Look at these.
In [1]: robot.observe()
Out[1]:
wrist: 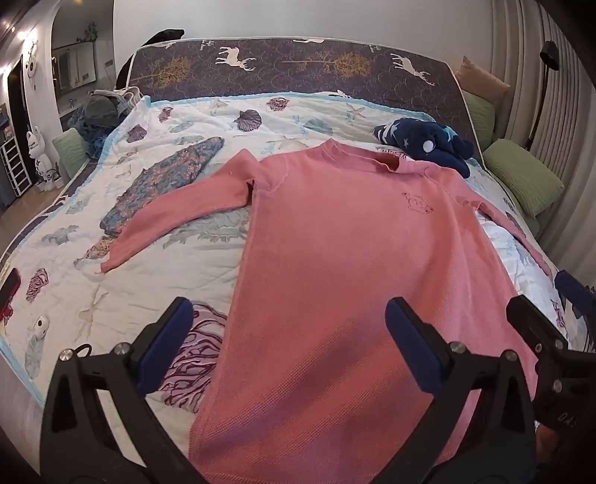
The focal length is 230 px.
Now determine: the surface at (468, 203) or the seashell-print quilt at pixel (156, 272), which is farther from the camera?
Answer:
The surface at (468, 203)
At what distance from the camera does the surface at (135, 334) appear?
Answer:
169 mm
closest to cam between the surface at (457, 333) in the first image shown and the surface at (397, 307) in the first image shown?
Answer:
The surface at (397, 307) in the first image shown
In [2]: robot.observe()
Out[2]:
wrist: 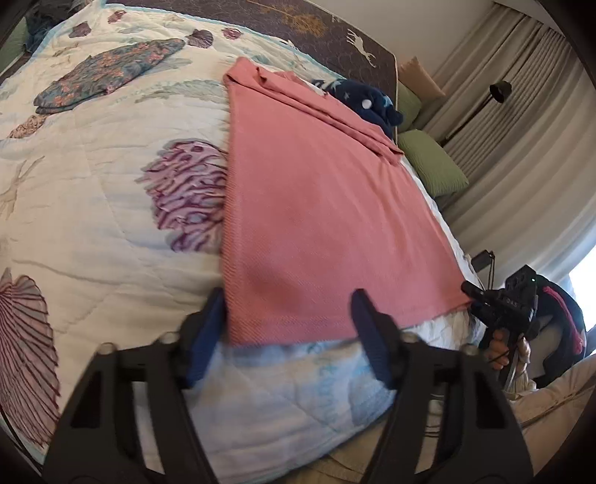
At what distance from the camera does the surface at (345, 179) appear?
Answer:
238 mm
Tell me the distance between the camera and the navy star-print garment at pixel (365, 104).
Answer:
522 mm
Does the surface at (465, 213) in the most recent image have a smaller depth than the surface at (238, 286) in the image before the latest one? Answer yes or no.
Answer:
No
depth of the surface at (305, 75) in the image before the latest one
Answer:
903 mm
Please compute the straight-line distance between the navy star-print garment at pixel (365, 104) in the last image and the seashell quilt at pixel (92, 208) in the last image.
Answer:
634 mm
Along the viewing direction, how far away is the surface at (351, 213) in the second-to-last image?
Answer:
303 mm
